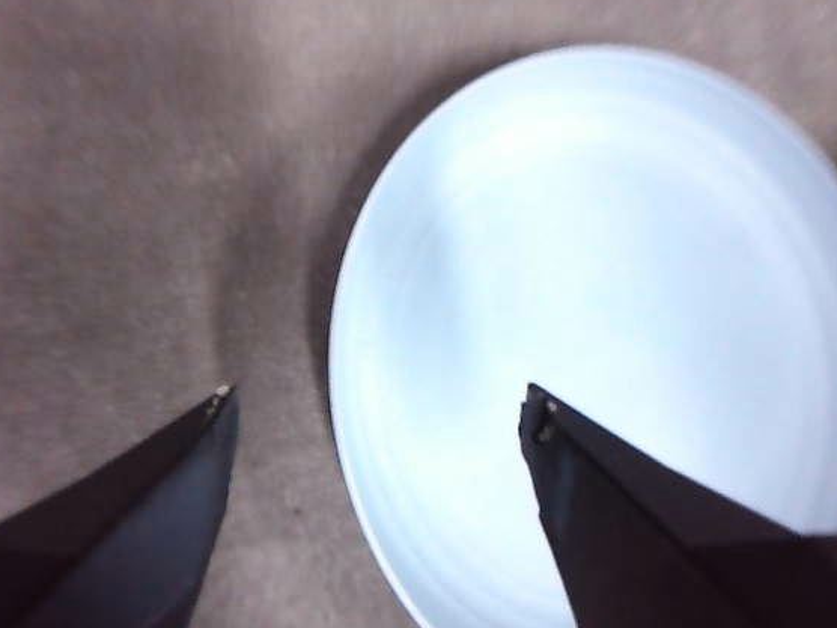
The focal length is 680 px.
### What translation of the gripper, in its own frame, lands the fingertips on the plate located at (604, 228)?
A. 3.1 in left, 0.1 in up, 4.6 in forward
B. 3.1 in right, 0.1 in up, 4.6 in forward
B

